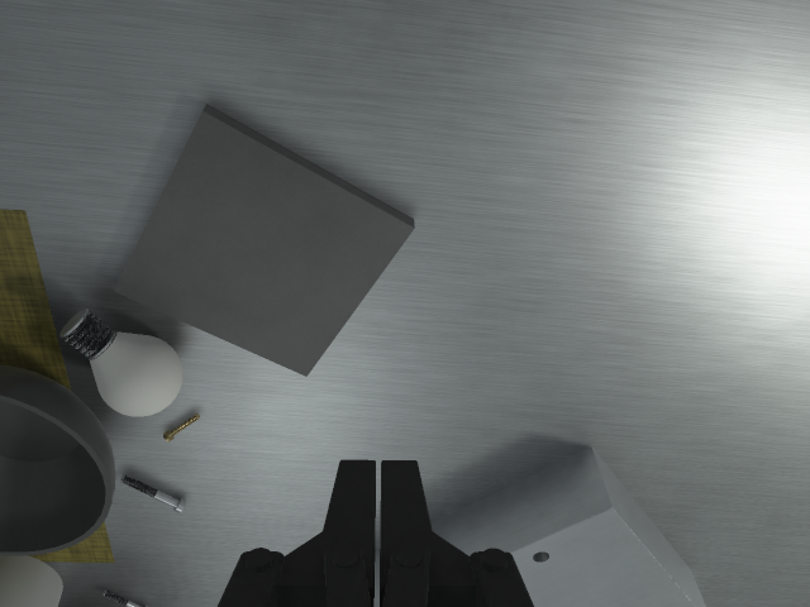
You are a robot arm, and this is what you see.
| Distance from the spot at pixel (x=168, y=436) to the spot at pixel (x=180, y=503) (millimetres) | 52 millimeters |
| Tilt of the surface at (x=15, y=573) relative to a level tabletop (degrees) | 86° |
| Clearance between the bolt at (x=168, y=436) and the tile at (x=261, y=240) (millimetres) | 56 millimeters |
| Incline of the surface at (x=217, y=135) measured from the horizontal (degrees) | 0° |
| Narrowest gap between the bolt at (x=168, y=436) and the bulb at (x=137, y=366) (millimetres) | 27 millimeters |
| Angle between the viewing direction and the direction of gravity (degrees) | 35° |
